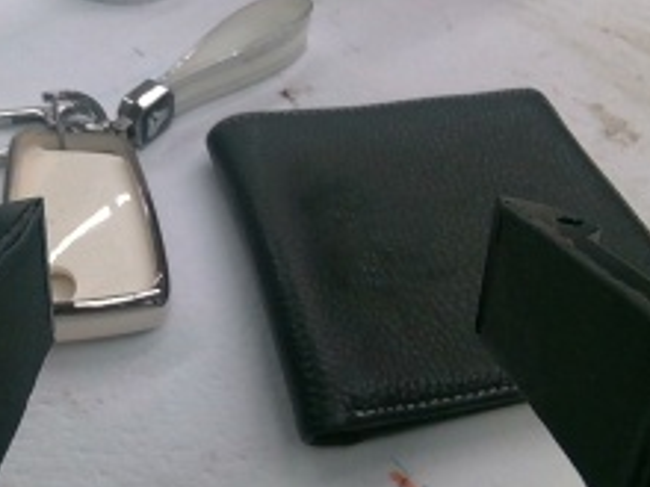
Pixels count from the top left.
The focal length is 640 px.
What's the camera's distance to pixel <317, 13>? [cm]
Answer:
About 26.3 cm
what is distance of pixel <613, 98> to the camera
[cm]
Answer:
About 25.9 cm
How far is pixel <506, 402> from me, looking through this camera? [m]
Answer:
About 0.157 m
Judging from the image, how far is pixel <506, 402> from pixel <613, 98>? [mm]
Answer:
About 150 mm
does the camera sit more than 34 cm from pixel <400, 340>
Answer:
No
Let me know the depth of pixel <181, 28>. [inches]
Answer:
About 9.5 in
